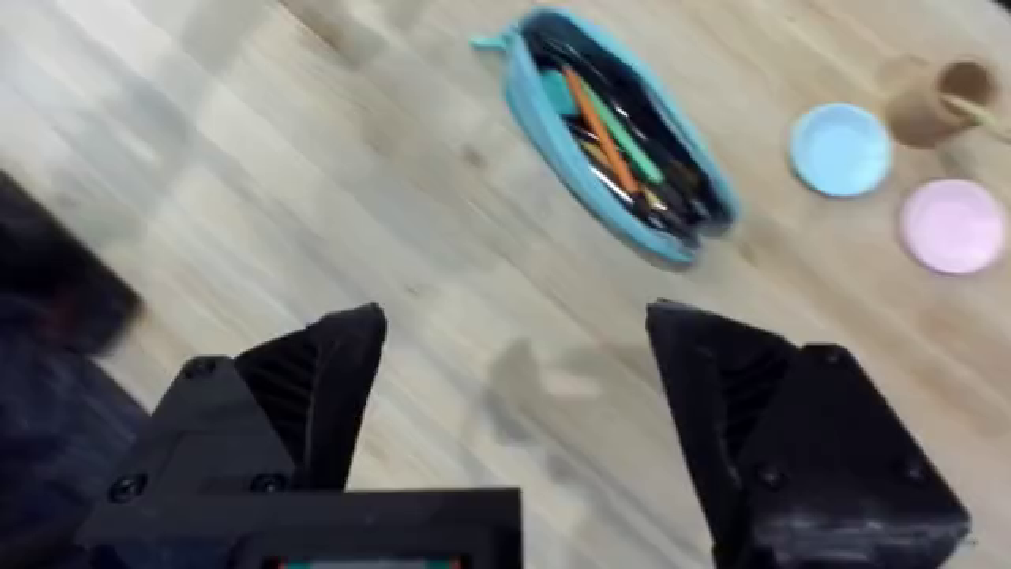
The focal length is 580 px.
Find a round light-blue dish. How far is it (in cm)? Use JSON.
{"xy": [842, 150], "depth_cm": 49.1}
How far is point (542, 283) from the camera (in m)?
0.508
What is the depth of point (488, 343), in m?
0.507
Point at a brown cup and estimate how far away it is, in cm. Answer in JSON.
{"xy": [935, 97], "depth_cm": 44.2}
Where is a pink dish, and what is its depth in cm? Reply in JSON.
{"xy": [953, 225], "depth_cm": 48.2}
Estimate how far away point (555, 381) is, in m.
0.501
